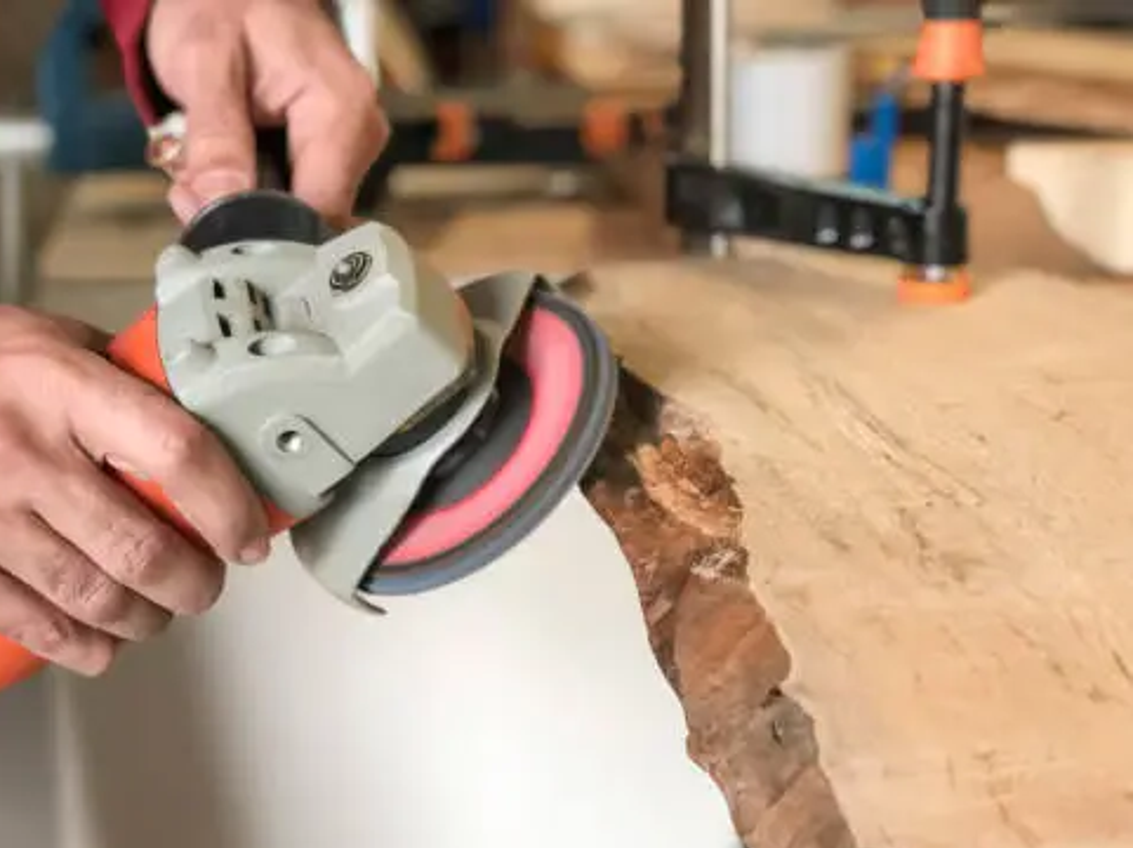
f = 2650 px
distance the gray plastic housing @ <309, 352> to the angle grinder @ <302, 418> (mm) = 21
the gray plastic housing width estimate (mm) = 84
